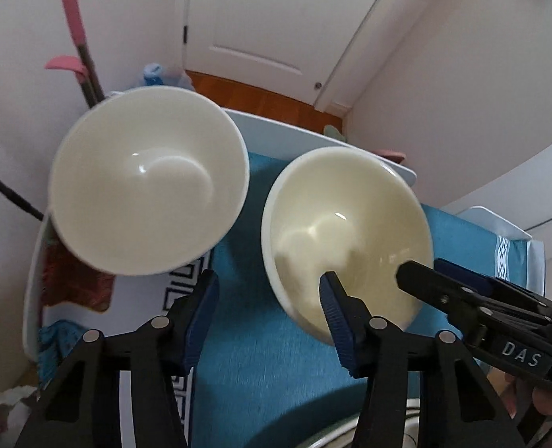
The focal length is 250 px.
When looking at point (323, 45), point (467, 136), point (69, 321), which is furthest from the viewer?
point (323, 45)

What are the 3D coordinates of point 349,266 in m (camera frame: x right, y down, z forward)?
(0.051, 0.029, 0.163)

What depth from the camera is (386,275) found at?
0.503 ft

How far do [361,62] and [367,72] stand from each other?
5.6 cm

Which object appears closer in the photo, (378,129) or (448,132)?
(448,132)

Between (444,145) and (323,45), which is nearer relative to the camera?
(444,145)

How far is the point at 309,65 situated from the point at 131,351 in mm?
1051

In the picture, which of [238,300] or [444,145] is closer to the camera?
[238,300]

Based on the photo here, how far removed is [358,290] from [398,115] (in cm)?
82.4

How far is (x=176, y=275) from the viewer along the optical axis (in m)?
0.134

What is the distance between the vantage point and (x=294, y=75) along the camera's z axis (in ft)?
2.925

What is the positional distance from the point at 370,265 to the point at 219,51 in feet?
3.357

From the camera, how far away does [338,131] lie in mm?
1130

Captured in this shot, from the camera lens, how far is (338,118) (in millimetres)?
1138

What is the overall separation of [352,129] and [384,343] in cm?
119.2

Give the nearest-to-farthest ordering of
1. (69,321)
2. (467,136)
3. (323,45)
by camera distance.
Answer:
1. (69,321)
2. (467,136)
3. (323,45)

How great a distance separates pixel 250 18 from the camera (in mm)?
670

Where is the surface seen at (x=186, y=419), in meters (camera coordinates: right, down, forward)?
(-0.052, 0.117, 0.104)

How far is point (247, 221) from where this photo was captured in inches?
6.26

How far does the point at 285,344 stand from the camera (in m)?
0.137

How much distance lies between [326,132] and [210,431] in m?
1.184

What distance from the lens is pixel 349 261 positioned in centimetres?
16.4

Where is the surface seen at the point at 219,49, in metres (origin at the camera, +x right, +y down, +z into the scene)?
(-0.222, -0.718, 0.794)
